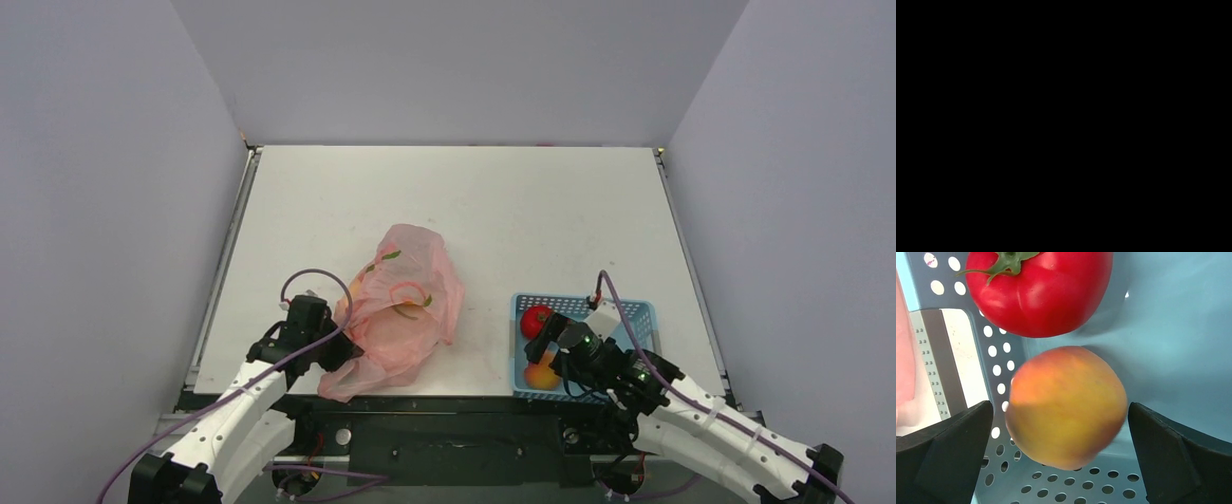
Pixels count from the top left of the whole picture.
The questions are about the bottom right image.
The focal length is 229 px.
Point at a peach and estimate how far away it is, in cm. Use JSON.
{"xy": [1066, 406], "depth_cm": 12.0}
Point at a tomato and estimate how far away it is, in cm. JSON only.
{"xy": [1040, 289], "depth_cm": 11.2}
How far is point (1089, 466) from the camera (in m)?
0.185
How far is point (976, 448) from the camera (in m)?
0.121
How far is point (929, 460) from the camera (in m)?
0.078
